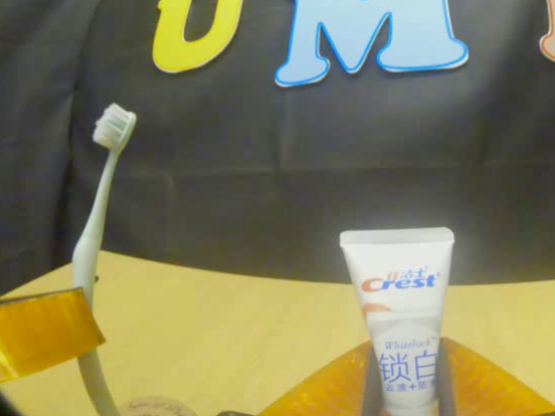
I want the one farther from the camera, the point at <177, 147> or the toothpaste at <399, 312>.
A: the toothpaste at <399, 312> B: the point at <177, 147>
-> B
How far into the scene is the point at <309, 173>, counting from the camera?
A: 86 centimeters B: 57 centimeters
-> B
i need the depth for the point at <228, 84>
A: 14 centimeters B: 63 centimeters C: 29 centimeters D: 135 centimeters
-> B
how much deeper in the frame is the point at <507, 218> than the point at <550, 389>
A: 26 centimeters B: 41 centimeters
-> A
I'd like the distance from the camera to the point at <513, 175>.
A: 76 centimeters B: 41 centimeters
-> B
Tell me the distance from the viewpoint to the point at <424, 252>.
A: 1 centimeter B: 11 centimeters C: 6 centimeters D: 3 centimeters
-> B
If you measured straight from the toothpaste at <399, 312> to the point at <177, 147> with a ruler, what would you get?
A: 68 centimeters B: 104 centimeters C: 158 centimeters D: 45 centimeters
-> A
